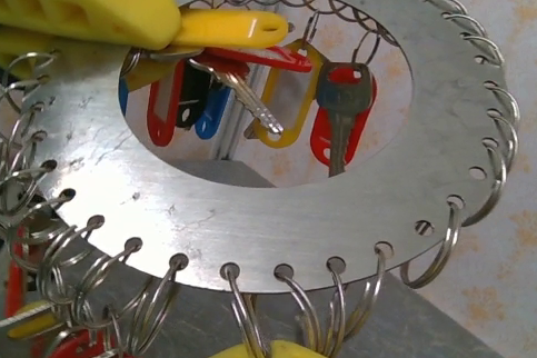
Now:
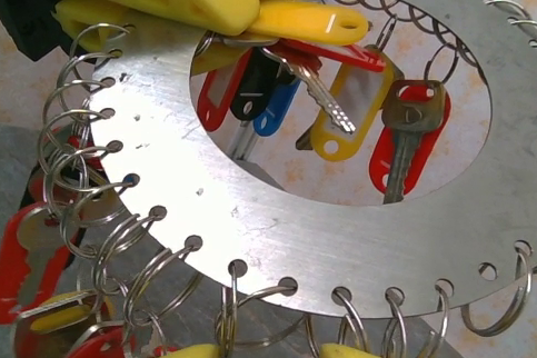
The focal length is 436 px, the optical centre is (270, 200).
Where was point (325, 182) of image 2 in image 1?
[312, 172]
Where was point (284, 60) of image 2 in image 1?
moved
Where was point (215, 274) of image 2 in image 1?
moved
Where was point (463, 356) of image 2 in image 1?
[473, 333]
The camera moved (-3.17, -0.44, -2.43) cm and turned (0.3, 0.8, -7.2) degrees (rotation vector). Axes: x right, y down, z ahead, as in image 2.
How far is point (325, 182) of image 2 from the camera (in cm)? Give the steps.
Same point in image 1: (312, 172)
Lens distortion: small
Without the rotation = (312, 172) rotated by (-0.3, -0.8, 7.2) degrees = (309, 179)
Shift in x = 309 - 325 = -16 px
Pixels from centre = 309 - 270 = 39 px
Depth = (focal length × move right - pixels from centre × move ahead) / shift = (436 × (-3.17) - 39 × (-2.43)) / (-16) = (-1382.12 - (-94.77)) / (-16) = -1287.35 / (-16) = 80.5 cm
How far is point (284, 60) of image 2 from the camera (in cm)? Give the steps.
Same point in image 1: it moved, so can't triangulate
Depth ≈ 13.9 cm
